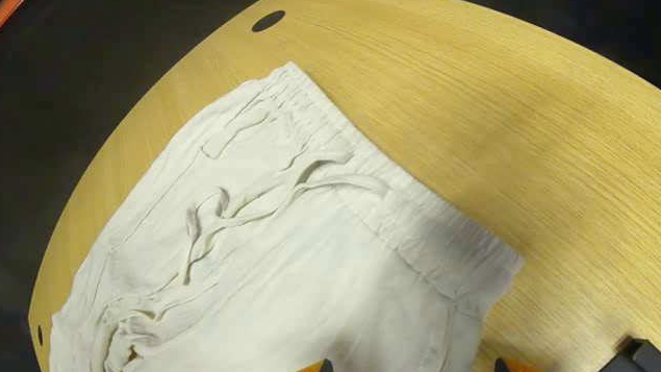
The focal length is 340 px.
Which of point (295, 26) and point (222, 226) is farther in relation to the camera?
point (295, 26)

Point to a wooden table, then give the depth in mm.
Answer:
(569, 155), 168 mm

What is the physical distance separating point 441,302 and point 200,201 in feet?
0.749

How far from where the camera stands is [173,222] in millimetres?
294

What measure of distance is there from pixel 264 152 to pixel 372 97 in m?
0.099

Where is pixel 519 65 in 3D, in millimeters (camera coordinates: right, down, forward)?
(140, -114, 215)

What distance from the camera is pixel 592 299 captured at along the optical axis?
0.126 m

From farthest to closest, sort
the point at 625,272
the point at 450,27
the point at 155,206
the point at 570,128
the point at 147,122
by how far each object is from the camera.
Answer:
the point at 147,122 > the point at 155,206 > the point at 450,27 > the point at 570,128 > the point at 625,272

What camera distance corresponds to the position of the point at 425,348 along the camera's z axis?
0.137 meters

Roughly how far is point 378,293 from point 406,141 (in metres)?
0.119

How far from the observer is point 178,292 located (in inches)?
9.83

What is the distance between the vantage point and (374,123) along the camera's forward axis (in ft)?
0.797

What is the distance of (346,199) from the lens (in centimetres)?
21.1

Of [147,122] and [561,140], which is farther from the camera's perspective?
[147,122]

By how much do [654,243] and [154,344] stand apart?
1.236ft

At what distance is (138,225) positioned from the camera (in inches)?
12.80

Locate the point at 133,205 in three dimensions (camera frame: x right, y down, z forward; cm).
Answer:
(-23.8, 1.7, 34.7)

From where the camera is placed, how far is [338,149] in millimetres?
238
